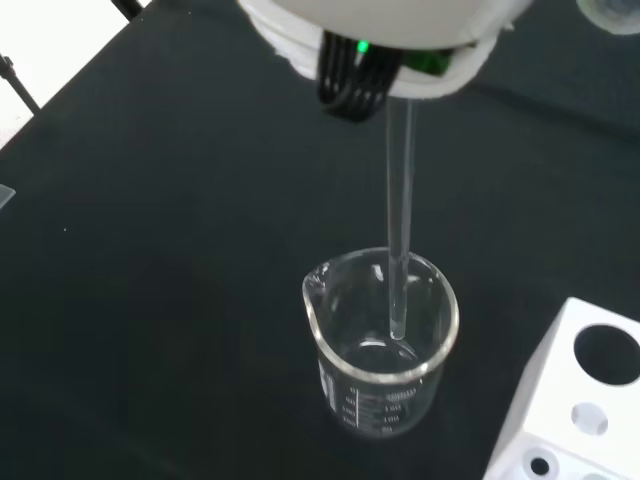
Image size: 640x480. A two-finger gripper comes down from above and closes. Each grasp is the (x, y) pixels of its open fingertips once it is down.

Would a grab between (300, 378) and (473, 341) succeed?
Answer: Yes

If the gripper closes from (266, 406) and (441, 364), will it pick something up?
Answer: No

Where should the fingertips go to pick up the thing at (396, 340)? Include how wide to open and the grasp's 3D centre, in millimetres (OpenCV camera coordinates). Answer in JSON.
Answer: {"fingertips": [[285, 330], [468, 344]], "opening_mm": 90, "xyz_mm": [26, 48, 302]}

